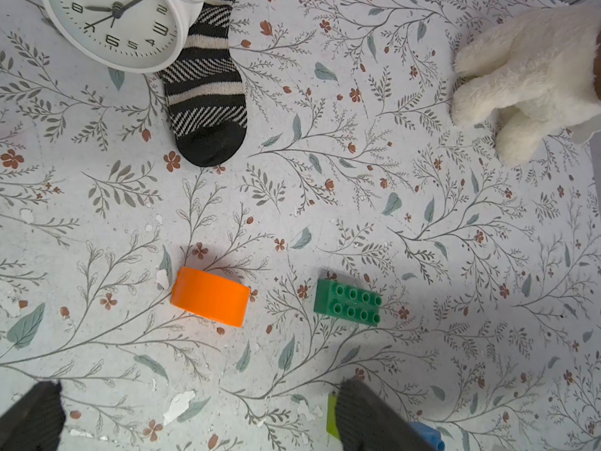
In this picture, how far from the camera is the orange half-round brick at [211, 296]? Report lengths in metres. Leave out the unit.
0.253
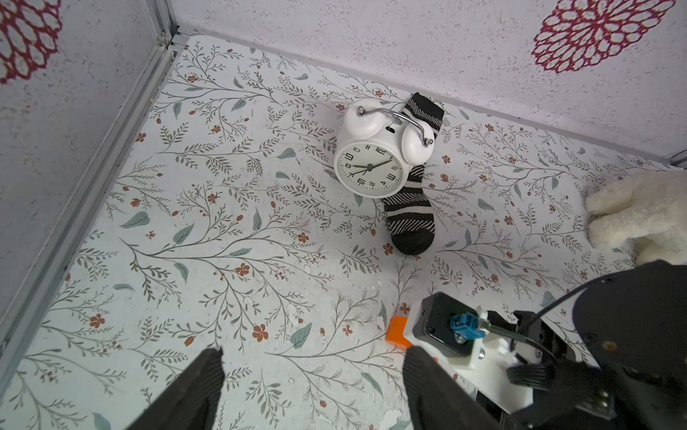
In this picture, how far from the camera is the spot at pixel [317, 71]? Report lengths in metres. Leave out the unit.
0.484
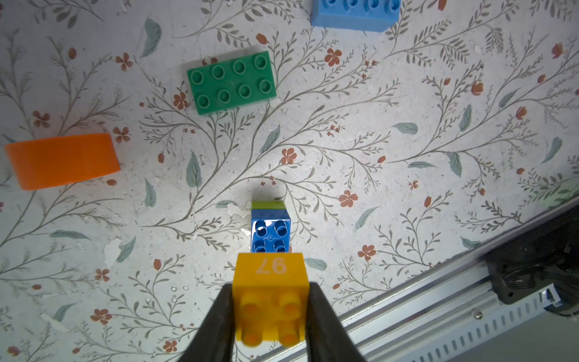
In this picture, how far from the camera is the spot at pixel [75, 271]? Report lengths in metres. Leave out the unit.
0.197
